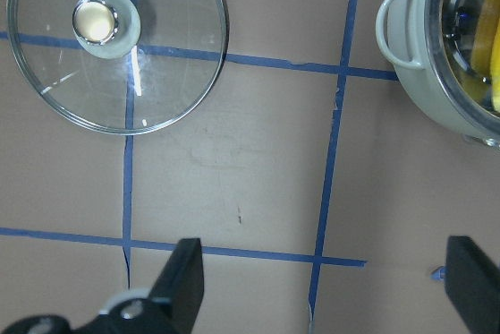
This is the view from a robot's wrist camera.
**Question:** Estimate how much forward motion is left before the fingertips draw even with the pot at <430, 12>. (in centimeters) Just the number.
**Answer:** 21.3

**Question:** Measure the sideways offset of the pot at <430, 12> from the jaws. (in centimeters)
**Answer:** right: 9.6

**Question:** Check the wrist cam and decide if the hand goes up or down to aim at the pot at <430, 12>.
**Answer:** up

